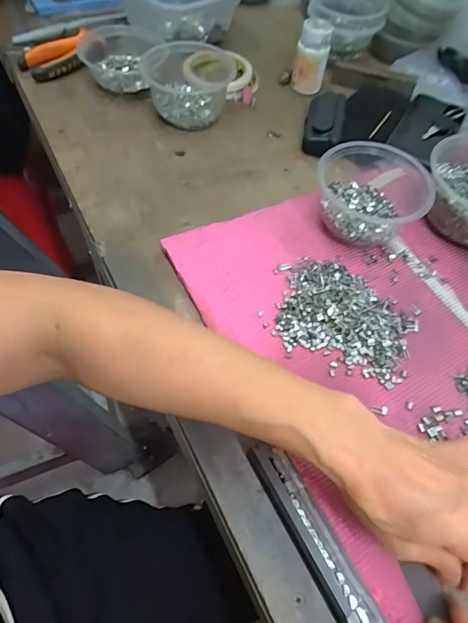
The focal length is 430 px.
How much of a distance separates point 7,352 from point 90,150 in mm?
350

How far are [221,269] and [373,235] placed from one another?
0.158m

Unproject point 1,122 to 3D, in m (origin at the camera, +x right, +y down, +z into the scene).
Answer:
(-0.438, -0.357, 0.819)

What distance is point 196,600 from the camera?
0.513 meters

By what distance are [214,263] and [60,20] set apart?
47.5 cm

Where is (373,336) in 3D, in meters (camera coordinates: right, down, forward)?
(0.127, 0.023, 0.386)

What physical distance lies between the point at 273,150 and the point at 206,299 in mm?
253

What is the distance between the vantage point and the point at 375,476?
0.245 m

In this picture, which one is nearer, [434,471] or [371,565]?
[434,471]

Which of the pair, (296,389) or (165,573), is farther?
(165,573)

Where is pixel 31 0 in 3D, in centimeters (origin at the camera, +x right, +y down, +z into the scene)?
(-31.4, -48.4, 67.5)

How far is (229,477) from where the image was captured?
33.0 centimetres

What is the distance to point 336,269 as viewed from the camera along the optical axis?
1.397 feet

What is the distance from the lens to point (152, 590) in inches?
19.79

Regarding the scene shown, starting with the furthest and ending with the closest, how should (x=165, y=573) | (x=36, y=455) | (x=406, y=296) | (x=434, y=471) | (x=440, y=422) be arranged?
(x=36, y=455) → (x=165, y=573) → (x=406, y=296) → (x=440, y=422) → (x=434, y=471)

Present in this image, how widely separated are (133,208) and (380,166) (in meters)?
0.304

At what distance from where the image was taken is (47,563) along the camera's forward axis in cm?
46.1

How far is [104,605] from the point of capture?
0.475 metres

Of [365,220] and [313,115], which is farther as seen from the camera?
[313,115]

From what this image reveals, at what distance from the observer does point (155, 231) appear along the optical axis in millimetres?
454

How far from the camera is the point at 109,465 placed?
3.074 ft

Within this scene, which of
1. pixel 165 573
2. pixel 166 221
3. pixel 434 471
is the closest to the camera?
pixel 434 471

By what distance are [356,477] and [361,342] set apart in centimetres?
15.9
